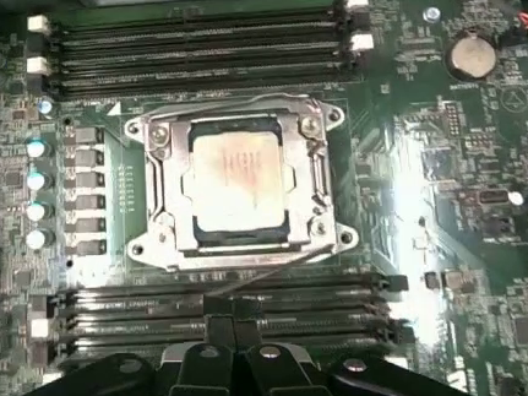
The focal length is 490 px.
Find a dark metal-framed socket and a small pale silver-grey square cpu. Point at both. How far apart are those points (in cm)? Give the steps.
Dark metal-framed socket: pixel (321, 189), depth ≈ 21.9 cm
Small pale silver-grey square cpu: pixel (234, 177), depth ≈ 21.9 cm
Difference across the image ≈ 4.0 cm
Depth difference = 21.9 - 21.9 = 0.0 cm
Total distance = sqrt(difference across the image^2 + depth difference^2) = sqrt(4.0^2 + 0.0^2) = 4.0 cm
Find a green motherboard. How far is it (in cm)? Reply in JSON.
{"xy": [448, 189], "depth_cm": 22.2}
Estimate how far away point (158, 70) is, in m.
0.24
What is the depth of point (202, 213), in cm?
21.8
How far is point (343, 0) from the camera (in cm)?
22.4
